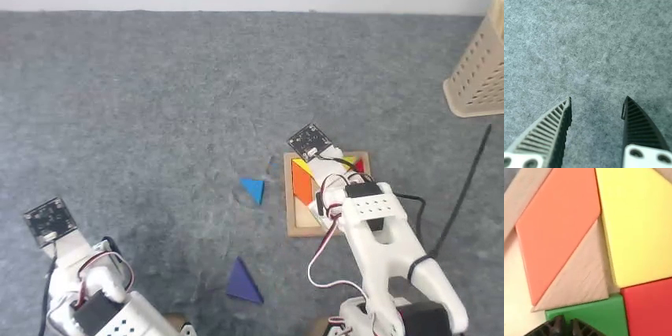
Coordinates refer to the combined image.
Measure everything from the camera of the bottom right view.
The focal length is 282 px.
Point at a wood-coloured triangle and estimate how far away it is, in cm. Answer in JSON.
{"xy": [580, 280], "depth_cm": 12.4}
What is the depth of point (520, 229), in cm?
11.5
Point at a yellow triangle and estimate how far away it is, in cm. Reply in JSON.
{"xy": [657, 218], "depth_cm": 12.0}
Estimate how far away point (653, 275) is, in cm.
12.5
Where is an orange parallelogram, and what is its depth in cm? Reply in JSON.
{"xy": [561, 218], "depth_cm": 11.6}
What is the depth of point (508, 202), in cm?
11.4
